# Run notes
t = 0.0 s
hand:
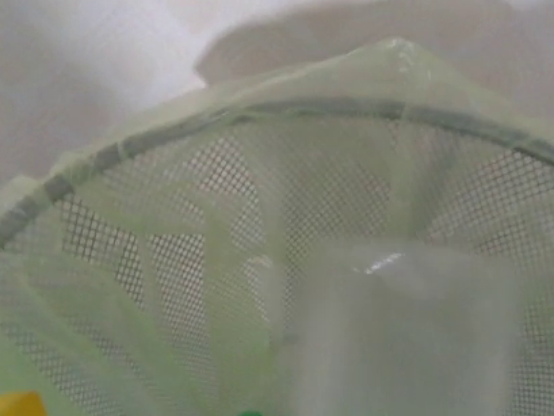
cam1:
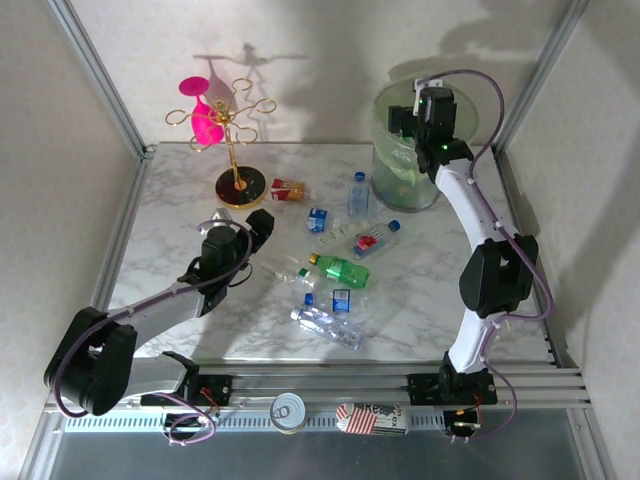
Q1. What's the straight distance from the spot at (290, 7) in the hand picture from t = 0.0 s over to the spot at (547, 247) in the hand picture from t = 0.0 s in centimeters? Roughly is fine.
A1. 16

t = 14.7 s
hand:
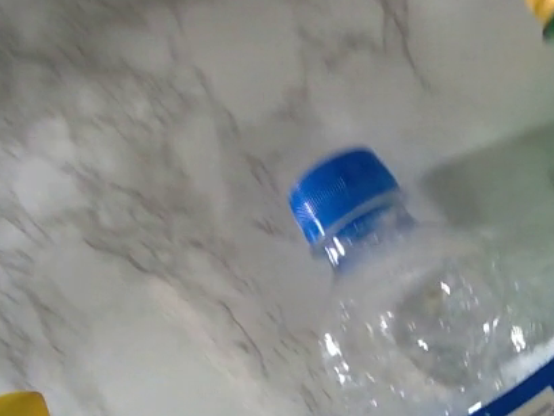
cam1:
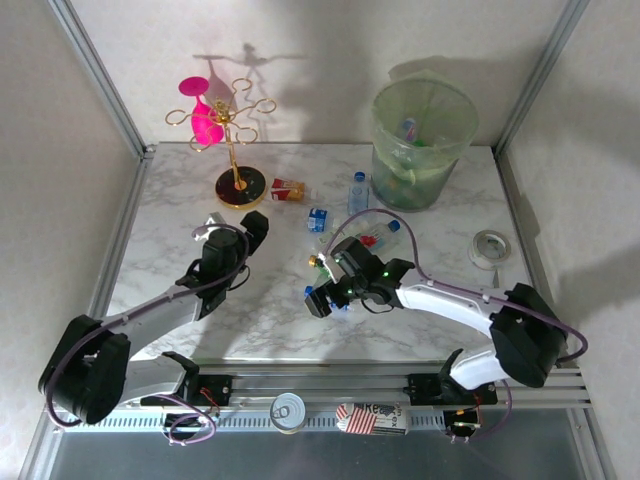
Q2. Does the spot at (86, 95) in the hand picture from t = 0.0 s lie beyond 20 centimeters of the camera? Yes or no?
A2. yes

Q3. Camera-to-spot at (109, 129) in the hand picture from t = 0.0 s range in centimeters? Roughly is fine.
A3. 30

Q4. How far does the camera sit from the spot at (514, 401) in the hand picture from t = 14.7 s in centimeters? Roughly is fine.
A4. 10

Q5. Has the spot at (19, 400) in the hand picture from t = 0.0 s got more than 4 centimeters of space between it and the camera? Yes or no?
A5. yes

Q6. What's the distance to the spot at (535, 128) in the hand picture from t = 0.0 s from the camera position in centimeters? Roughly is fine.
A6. 21

